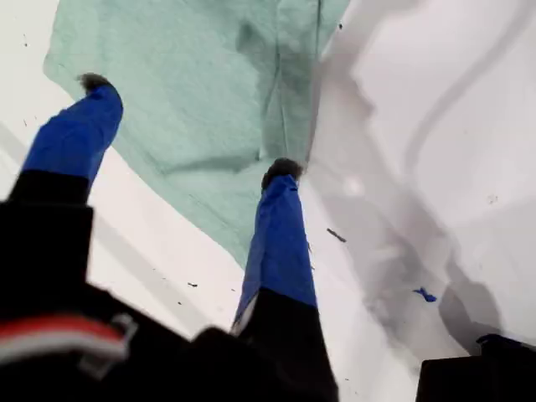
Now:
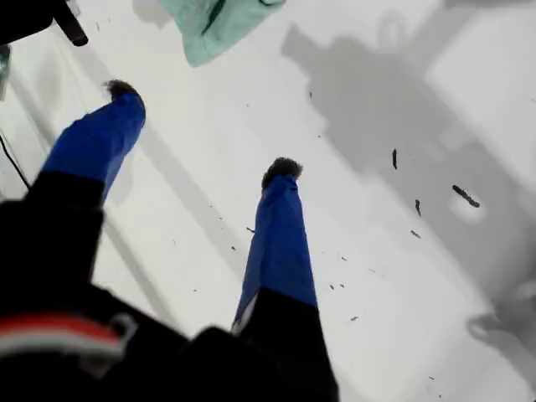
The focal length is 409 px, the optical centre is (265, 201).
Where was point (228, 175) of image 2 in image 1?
[165, 241]
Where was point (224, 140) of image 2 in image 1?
[157, 213]
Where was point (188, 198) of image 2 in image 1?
[133, 266]
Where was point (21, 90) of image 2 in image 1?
out of view
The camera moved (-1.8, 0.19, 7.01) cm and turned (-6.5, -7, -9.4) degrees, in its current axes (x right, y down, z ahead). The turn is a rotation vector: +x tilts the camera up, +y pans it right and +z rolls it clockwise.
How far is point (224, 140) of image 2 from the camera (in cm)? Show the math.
In image 1: (157, 213)
Lens distortion: small
Corrected for the turn = (157, 213) rotated by (6.5, 7, 9.4) degrees = (212, 153)
Disparity in y = 153 - 140 = 13 px
Pixels from centre = 153 - 201 = -48 px
Depth = (focal length * move down - pixels from centre * move ahead) / disparity = (409 * 0.19 - (-48) * 7.01) / 13 = (77.71 - (-336.48)) / 13 = 414.19 / 13 = 31.9 cm
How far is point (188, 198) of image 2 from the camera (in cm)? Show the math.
In image 1: (133, 266)
Lens distortion: small
Corrected for the turn = (133, 266) rotated by (6.5, 7, 9.4) degrees = (182, 200)
Disparity in x = 182 - 188 = -6 px, too small to triangulate
Depth by eye ~ 36.1 cm
